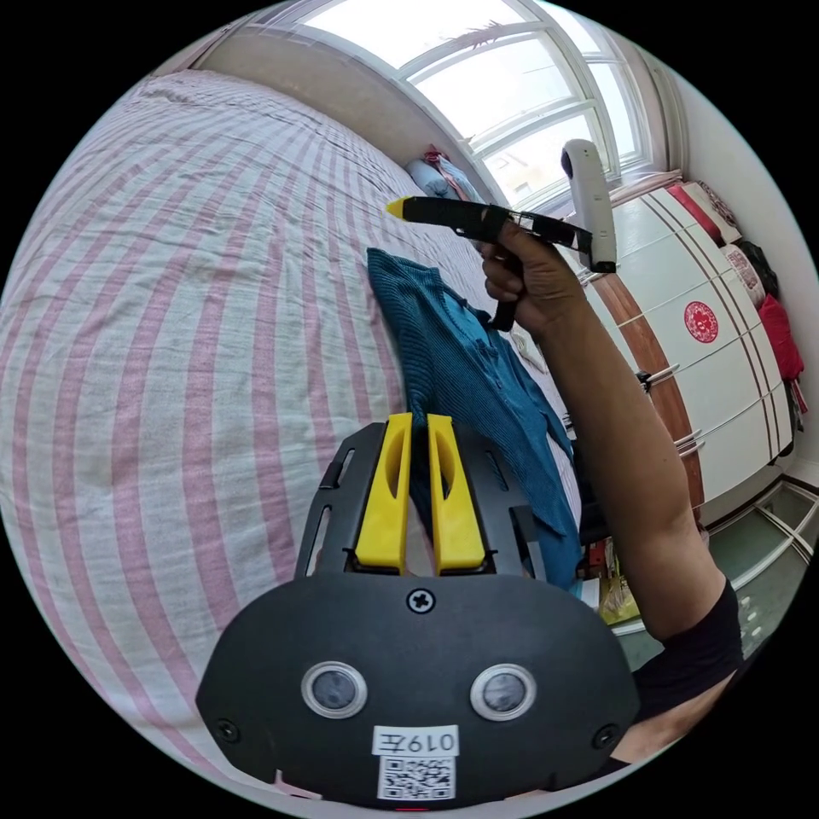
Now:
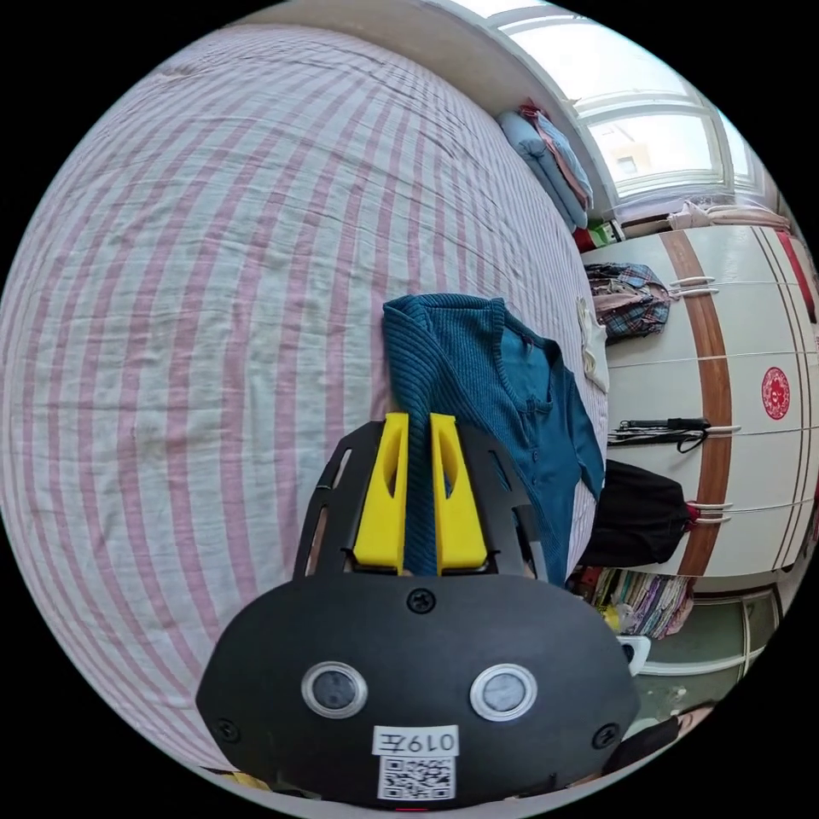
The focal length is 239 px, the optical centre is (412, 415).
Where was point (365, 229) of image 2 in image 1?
[340, 218]
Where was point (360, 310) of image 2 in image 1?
[347, 254]
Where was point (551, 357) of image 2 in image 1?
[485, 323]
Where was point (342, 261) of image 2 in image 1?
[331, 228]
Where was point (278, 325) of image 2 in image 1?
[300, 243]
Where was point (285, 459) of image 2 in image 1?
[310, 307]
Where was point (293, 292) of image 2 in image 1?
[306, 233]
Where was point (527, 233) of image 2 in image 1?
[444, 245]
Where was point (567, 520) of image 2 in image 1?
[553, 464]
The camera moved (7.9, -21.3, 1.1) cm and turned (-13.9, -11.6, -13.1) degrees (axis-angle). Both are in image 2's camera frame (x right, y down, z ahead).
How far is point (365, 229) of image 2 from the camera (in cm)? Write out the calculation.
Match in image 1: (340, 218)
Lens distortion: too large to triangulate
Depth by eye ~ 23.8 cm
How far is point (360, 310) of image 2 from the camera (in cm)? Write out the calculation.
Match in image 1: (347, 254)
Lens distortion: too large to triangulate
Depth by eye ~ 23.7 cm
